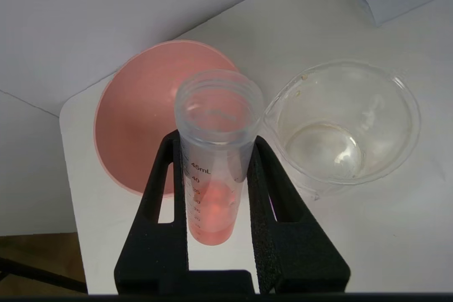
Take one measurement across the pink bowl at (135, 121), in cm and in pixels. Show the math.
True size ≈ 14.5 cm
Opposite edges: (103, 166), (199, 42)
Apparent size = sqrt((199 - 103)^2 + (166 - 42)^2) = 157 px
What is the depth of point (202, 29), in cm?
34.4
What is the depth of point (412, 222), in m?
0.22
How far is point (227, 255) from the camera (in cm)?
26.8
